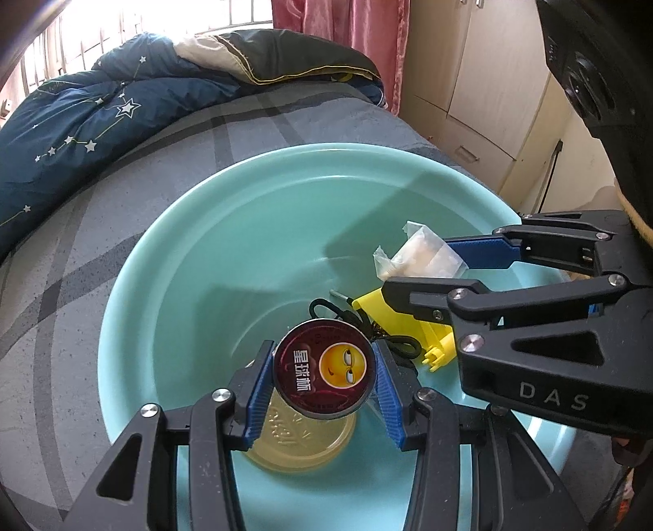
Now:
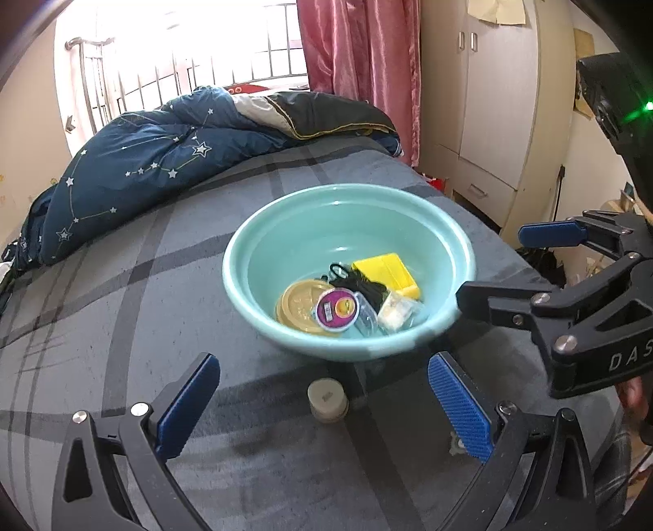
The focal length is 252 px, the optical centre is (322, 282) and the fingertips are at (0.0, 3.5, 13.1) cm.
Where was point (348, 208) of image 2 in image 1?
[333, 187]
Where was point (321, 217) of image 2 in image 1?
[291, 205]
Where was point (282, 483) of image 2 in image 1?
out of view
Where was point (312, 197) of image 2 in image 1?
[272, 168]
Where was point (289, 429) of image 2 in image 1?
out of view
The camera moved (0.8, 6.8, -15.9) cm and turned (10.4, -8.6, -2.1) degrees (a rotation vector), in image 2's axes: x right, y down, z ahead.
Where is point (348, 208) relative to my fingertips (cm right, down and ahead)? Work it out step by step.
In image 1: (333, 187)
Lens distortion: small
With the camera's turn undone = (333, 187) rotated by (-10.4, 8.6, 2.1) degrees = (373, 236)
Shift in y = 236 - 208 = 28 px
Pixels from centre = 236 - 282 = -46 px
Depth = (focal length × move down - pixels from centre × move ahead) / shift = (252 × 6.8 - (-46) × (-15.9)) / 28 = (1713.6 - 731.4) / 28 = 982.2 / 28 = 35.1 cm
Right of the camera ≈ 3.8 cm
Down from the camera ≈ -10.6 cm
From the fingertips = (right, down, depth) - fingertips = (3.8, -10.6, 35.1) - (0.0, 3.5, 13.1) = (3.8, -14.1, 22.0) cm
Between the fingers? no
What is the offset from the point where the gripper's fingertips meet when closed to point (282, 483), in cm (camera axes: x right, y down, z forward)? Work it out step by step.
In image 1: out of view, so can't triangulate
Depth by eye ≈ 16.9 cm
Right of the camera ≈ -3.5 cm
Down from the camera ≈ 17.8 cm
From the fingertips = (right, down, depth) - fingertips = (-3.5, 17.8, 16.9) - (0.0, 3.5, 13.1) = (-3.5, 14.3, 3.8) cm
Between the fingers? no
